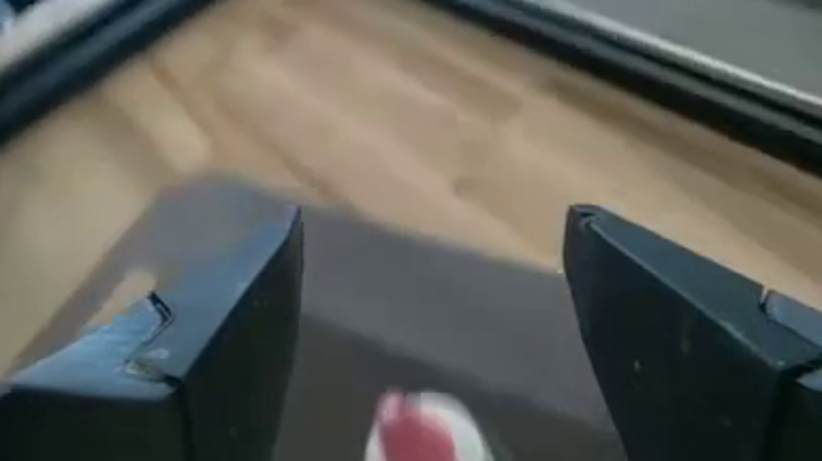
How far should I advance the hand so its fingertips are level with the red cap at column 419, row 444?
~0.019 meters.
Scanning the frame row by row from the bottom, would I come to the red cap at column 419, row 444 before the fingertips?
Yes.
